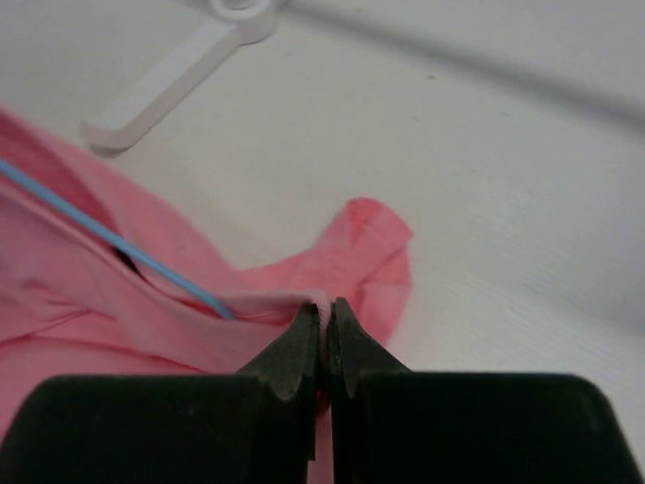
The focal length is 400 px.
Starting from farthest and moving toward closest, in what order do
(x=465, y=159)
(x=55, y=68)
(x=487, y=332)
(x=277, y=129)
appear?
(x=55, y=68) > (x=277, y=129) > (x=465, y=159) > (x=487, y=332)

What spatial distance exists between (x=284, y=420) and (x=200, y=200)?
28.0cm

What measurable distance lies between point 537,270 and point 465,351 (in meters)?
0.075

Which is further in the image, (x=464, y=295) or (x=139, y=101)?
(x=139, y=101)

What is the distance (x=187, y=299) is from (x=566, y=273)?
0.766 ft

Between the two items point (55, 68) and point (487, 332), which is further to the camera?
point (55, 68)

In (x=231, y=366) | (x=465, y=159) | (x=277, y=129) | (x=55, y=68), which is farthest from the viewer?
(x=55, y=68)

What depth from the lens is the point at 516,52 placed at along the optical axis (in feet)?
1.125

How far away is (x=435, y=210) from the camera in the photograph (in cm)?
28.6

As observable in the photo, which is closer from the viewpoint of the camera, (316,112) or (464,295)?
(464,295)

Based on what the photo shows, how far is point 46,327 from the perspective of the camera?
0.233 m

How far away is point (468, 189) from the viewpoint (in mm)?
291

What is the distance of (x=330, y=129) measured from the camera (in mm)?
324

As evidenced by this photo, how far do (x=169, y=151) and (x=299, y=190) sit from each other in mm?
117

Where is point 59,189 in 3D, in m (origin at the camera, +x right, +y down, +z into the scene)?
(-0.128, -0.026, 0.197)

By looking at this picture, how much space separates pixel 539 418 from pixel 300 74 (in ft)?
1.186

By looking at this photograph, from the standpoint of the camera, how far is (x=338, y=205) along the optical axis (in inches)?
11.60

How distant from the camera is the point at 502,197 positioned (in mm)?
286

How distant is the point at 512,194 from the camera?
286 mm

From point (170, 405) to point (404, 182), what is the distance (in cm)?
28.1

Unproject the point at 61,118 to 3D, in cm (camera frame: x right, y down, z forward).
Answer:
(-23.1, -10.9, 35.7)

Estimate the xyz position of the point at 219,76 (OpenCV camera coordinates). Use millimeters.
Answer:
(-92, -148, 360)

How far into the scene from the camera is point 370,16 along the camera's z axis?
1.237ft
